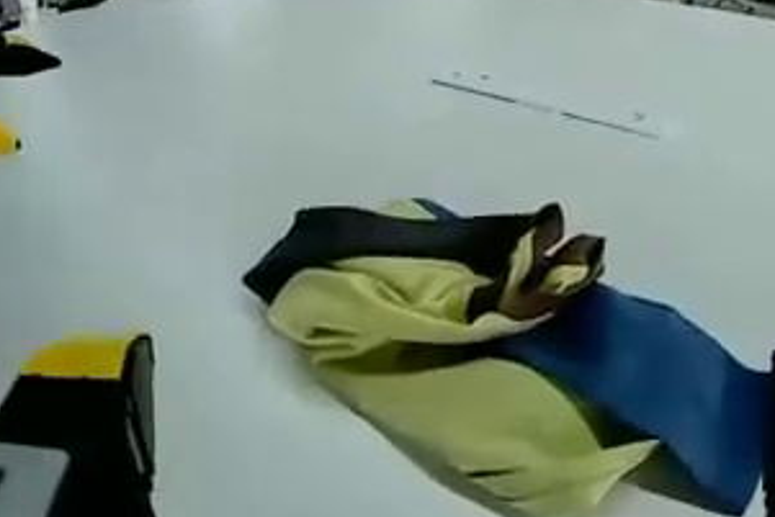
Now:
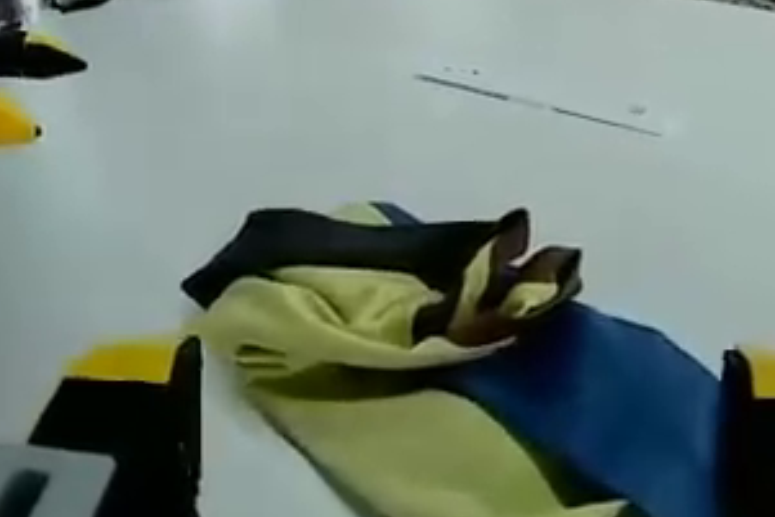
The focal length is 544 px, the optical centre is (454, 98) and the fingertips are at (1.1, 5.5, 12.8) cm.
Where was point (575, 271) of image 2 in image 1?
[600, 256]
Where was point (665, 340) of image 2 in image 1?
[678, 315]
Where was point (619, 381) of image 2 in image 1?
[643, 347]
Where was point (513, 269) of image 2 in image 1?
[548, 256]
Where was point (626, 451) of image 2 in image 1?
[654, 403]
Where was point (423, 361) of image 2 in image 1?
[481, 335]
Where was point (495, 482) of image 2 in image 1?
[549, 431]
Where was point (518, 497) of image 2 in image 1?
[569, 443]
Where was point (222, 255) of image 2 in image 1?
[277, 251]
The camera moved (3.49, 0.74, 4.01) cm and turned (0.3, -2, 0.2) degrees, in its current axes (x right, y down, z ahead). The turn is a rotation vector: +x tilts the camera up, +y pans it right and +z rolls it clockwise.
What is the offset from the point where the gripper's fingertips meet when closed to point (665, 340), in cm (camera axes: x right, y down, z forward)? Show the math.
In image 1: (678, 315)
Lens distortion: too large to triangulate
Depth ≈ 23.1 cm
Right of the camera ≈ 10.3 cm
Down from the camera ≈ 11.8 cm
Offset = (right, down, depth) − fingertips = (10.3, 11.8, 23.1) − (1.1, 5.5, 12.8) = (9.2, 6.3, 10.3) cm
Between the fingers? no
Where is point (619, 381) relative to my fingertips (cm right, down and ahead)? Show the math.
In image 1: (643, 347)
Lens distortion: too large to triangulate
Depth ≈ 20.3 cm
Right of the camera ≈ 7.1 cm
Down from the camera ≈ 12.2 cm
Offset = (right, down, depth) − fingertips = (7.1, 12.2, 20.3) − (1.1, 5.5, 12.8) = (6.0, 6.7, 7.5) cm
Between the fingers? no
